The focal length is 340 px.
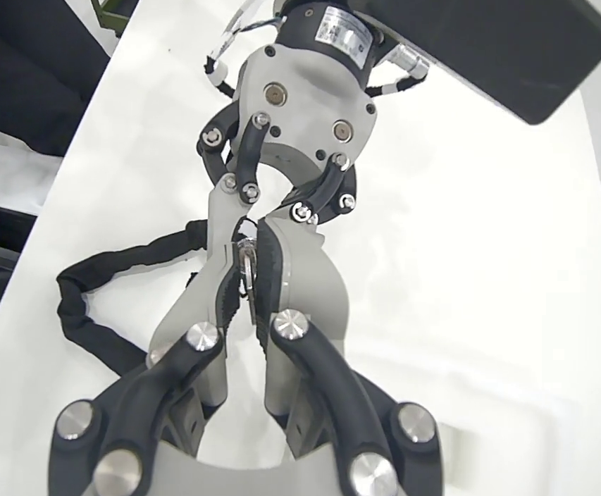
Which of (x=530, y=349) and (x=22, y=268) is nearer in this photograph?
(x=22, y=268)

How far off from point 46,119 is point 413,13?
68.6 cm

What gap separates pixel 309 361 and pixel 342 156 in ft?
0.397

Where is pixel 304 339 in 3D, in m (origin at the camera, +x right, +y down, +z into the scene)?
(0.000, 0.023, 0.084)

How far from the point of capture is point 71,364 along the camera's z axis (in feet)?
0.885

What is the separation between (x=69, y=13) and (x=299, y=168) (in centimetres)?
72.5

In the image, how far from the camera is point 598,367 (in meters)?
0.335

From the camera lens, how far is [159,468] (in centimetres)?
5.7

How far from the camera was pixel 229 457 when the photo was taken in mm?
266

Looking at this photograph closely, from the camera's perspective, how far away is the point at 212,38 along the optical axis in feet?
1.345

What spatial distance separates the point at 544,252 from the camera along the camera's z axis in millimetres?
368

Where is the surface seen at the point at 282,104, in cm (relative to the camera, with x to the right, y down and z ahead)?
(-1.0, -7.1, 16.6)

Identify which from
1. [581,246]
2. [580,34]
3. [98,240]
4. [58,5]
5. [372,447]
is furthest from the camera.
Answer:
[58,5]

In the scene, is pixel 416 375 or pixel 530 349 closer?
pixel 416 375

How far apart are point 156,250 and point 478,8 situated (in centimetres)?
28.8

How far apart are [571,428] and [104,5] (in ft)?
4.349

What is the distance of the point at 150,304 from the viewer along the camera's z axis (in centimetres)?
29.6

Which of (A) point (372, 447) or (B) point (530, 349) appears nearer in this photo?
(A) point (372, 447)

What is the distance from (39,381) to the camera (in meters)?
0.261

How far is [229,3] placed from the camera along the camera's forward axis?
1.425 ft

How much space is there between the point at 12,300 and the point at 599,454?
1.815 feet

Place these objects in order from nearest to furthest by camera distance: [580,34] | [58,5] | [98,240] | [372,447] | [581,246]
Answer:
[372,447]
[580,34]
[98,240]
[581,246]
[58,5]

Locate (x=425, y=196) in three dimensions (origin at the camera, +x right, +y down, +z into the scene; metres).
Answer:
(0.128, -0.054, 0.371)
